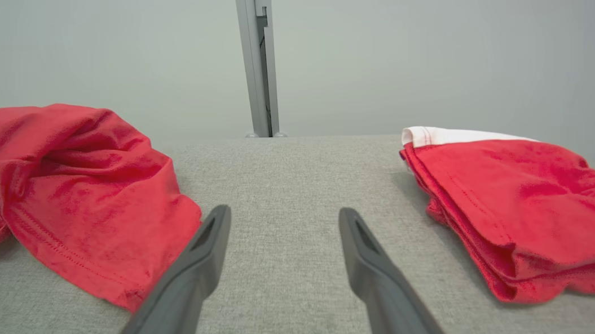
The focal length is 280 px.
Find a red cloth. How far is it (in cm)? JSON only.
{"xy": [70, 186], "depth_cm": 20.5}
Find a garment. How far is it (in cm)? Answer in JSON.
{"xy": [549, 223], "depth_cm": 16.9}
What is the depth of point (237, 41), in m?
0.556
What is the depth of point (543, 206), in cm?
18.1
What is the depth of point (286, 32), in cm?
53.9
